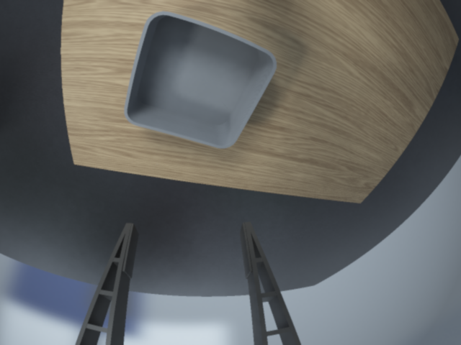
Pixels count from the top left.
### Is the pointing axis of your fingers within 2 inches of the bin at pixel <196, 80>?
Yes

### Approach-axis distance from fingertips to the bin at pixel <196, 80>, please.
10.6 inches

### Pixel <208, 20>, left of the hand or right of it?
Right

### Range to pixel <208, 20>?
9.9 inches

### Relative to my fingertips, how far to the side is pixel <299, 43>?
Right 7.2 inches

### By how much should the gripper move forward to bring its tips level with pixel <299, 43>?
10.8 inches

